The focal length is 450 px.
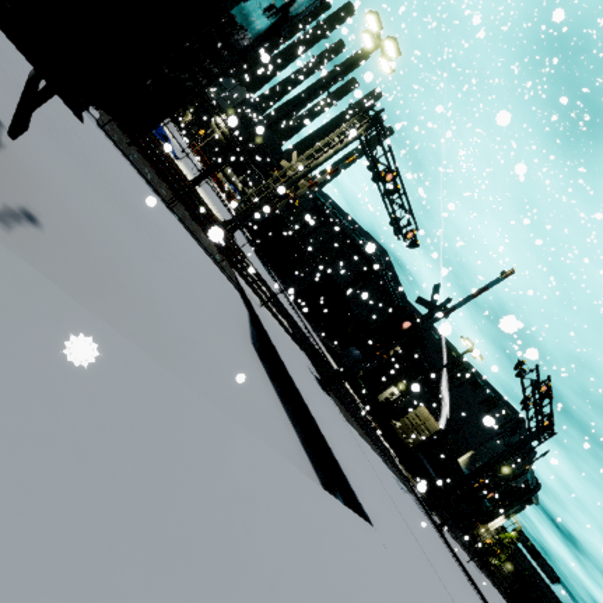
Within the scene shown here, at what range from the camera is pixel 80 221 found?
5.33 metres

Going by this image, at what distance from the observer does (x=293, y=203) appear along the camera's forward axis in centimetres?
2340

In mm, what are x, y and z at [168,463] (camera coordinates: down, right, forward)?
(951, -779, 2544)

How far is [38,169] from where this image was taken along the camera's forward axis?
5.18 meters

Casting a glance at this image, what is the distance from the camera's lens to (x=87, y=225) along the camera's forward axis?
5.45m

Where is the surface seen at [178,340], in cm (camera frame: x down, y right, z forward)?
(53, -164, 583)

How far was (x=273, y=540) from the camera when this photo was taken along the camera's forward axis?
3194 millimetres

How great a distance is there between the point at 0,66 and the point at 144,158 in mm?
4189

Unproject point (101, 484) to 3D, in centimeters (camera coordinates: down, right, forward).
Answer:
(82, -89, 192)

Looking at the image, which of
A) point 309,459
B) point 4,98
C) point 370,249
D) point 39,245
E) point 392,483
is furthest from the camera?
point 392,483

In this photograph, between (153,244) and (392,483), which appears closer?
(153,244)

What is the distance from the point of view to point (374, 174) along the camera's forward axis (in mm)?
23395

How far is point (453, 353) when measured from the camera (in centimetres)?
6867

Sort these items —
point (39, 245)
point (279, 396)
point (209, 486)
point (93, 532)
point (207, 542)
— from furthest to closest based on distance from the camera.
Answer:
point (279, 396), point (39, 245), point (209, 486), point (207, 542), point (93, 532)

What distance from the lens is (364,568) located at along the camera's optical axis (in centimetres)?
499

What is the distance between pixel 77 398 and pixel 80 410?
7cm

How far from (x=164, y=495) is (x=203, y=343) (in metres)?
4.64

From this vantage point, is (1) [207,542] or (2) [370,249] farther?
(2) [370,249]

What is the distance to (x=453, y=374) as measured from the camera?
6715 centimetres

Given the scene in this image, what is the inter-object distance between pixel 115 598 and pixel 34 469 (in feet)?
1.86

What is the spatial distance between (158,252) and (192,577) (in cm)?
651

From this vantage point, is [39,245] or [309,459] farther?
[309,459]

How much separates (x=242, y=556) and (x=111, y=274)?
361 cm
